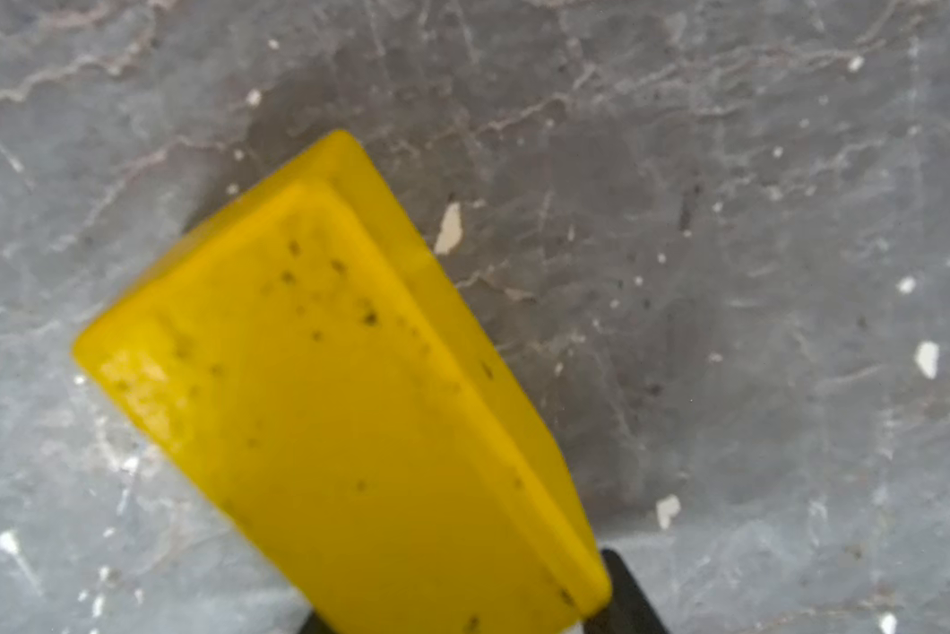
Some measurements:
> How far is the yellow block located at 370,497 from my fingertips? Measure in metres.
Approximately 0.043 metres.
